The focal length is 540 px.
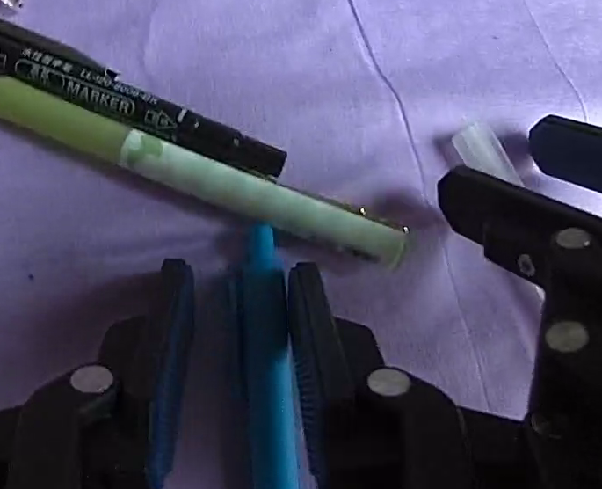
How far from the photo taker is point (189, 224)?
133 mm

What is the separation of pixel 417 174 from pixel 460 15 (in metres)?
0.068

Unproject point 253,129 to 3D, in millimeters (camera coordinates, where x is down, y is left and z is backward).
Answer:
(-31, 13, -143)

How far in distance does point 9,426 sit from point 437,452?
0.205ft

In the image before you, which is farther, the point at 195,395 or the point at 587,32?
the point at 587,32

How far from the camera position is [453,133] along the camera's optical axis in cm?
15.6

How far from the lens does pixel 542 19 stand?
18.1 cm

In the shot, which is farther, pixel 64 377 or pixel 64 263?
pixel 64 263

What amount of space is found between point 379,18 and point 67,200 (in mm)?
112

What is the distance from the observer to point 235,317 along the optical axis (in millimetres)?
129

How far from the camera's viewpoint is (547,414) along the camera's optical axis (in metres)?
0.075

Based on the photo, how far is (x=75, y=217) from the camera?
0.415 feet

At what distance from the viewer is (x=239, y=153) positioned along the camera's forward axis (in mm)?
132

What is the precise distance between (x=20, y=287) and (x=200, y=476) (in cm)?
6.2

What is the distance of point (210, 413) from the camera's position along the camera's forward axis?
12.2 centimetres

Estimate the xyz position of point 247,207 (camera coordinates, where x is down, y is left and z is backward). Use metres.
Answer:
(-0.009, 0.013, -0.130)

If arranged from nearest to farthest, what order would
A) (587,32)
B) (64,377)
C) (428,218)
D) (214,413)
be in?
1. (64,377)
2. (214,413)
3. (428,218)
4. (587,32)

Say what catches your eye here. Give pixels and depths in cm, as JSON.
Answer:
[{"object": "pale green pen", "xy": [193, 171], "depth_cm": 12.7}, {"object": "black marker", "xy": [88, 83], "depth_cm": 12.7}, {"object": "slim sky-blue plastic pen", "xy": [272, 448], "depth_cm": 11.4}]
